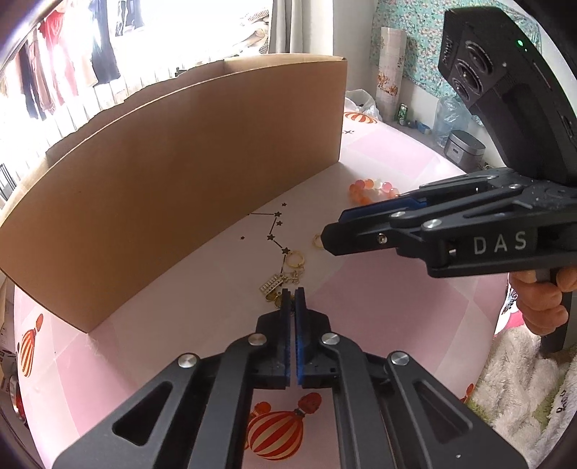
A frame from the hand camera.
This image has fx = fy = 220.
- more distant of pixel (209,245) / pixel (278,296): pixel (209,245)
- more distant of pixel (303,235) / pixel (319,327): pixel (303,235)
- more distant of pixel (150,253) / pixel (117,162): pixel (150,253)
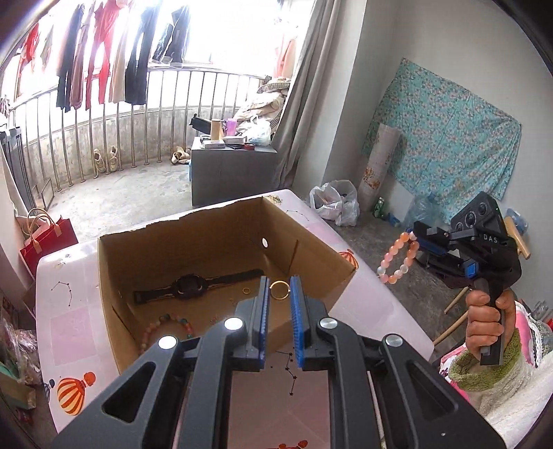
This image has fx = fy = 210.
- more distant of pixel (308,56) / pixel (198,251): pixel (308,56)
- more distant of pixel (422,296) / pixel (166,174): pixel (166,174)
- more distant of pixel (213,103) / pixel (257,177): pixel (213,103)
